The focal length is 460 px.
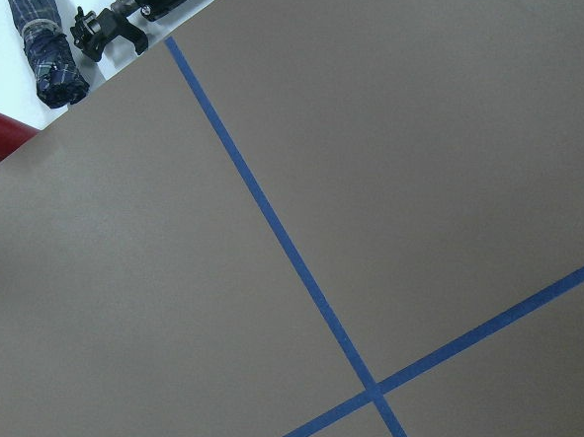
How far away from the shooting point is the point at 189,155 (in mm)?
451

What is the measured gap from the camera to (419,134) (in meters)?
0.398

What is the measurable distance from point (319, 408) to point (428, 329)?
0.370 ft

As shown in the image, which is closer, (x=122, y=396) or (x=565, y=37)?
(x=565, y=37)

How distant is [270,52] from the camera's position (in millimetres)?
445

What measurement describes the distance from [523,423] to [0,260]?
52.2 cm

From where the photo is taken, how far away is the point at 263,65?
17.52 inches

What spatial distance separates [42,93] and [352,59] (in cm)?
38.6

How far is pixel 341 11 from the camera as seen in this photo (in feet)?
1.420

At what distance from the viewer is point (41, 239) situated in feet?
1.579

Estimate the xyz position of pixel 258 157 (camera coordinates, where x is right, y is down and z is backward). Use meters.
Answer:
(-0.032, -0.058, -0.433)

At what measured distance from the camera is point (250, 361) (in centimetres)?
40.6

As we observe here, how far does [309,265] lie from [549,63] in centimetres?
26.0

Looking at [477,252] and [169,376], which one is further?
[169,376]

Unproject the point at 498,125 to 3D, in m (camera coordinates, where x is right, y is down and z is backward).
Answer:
(0.171, -0.077, -0.383)

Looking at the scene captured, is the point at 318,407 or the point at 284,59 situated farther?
the point at 284,59

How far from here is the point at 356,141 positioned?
411mm
